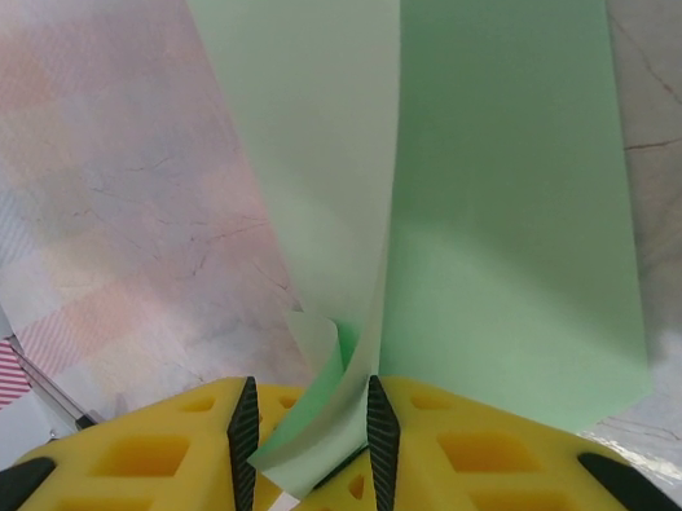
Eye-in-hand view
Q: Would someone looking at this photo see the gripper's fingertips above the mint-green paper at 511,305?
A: no
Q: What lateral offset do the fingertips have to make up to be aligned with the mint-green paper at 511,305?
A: right by 1.7 inches
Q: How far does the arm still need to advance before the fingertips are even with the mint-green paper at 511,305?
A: 0.9 inches
